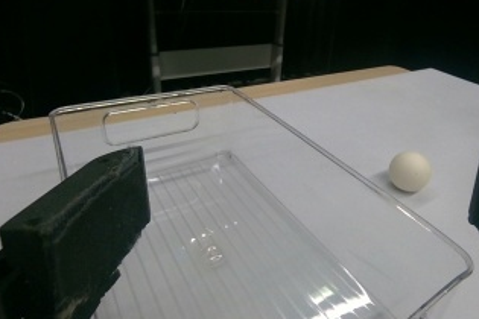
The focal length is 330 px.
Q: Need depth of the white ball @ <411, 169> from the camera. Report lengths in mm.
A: approx. 314 millimeters
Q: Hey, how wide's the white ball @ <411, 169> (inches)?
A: approx. 1.5 inches
